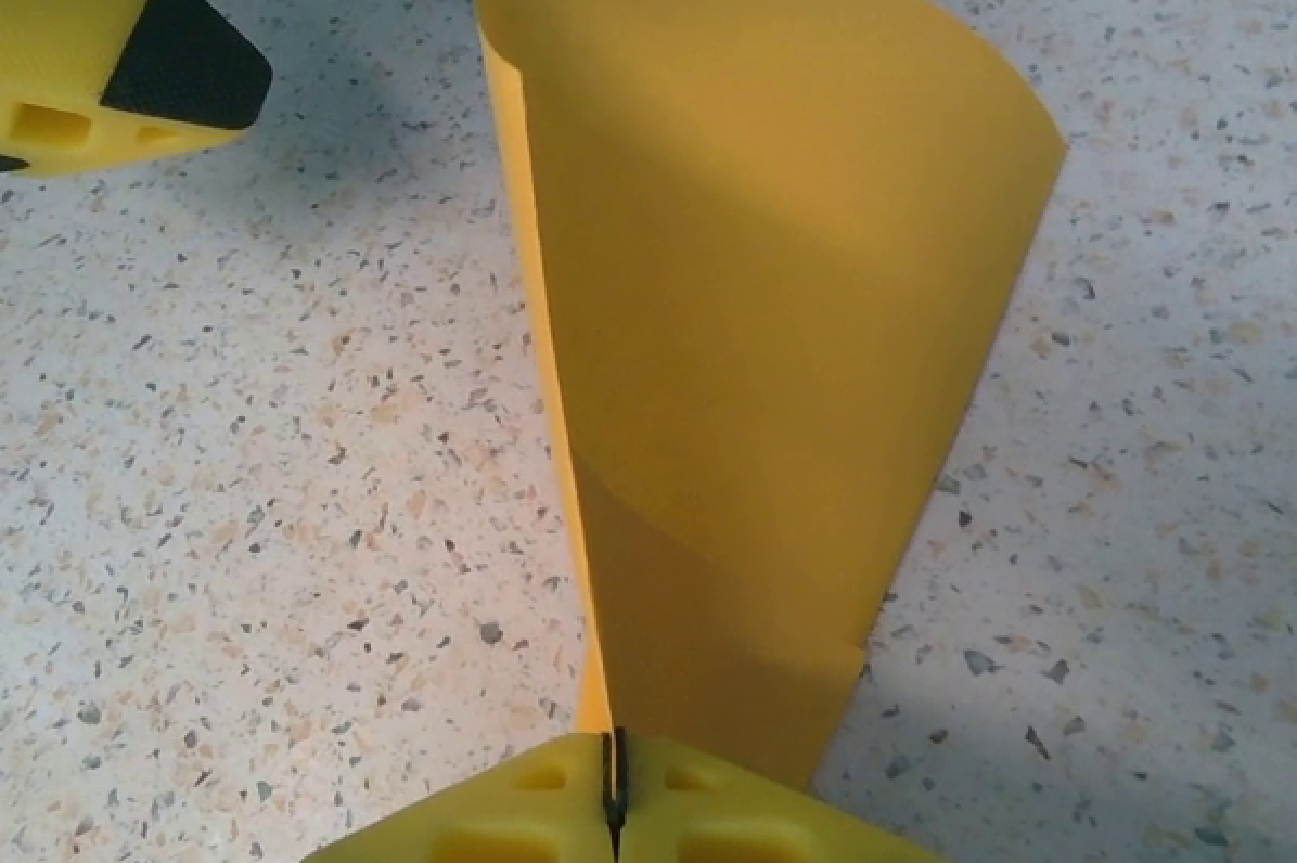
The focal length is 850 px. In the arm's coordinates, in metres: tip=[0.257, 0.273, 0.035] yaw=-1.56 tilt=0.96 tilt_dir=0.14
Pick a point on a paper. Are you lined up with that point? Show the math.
Paper: at (779, 176)
Going straight down, the gripper lands at: (656, 811)
Error right in the image ~ 0.027 m
Error up in the image ~ 0.094 m
Image right, in the arm's axes = (cos(yaw), sin(yaw)) = (cos(-1.56), sin(-1.56)) = (0.011, -1.000)
Image up, in the arm's axes = (-sin(yaw), cos(yaw)) = (1.000, 0.011)
Move = error right * image right + error up * image up = 0.027 * (0.011, -1.000) + 0.094 * (1.000, 0.011) = (0.094, -0.026) m
New position = tip + move = (0.257, 0.273) + (0.094, -0.026) = (0.351, 0.247) m
Distance to move = sqrt(0.094**2 + (-0.026)**2) = 0.098 m
Lined up (within 0.02 m)? 0.098 >= 0.02, so no
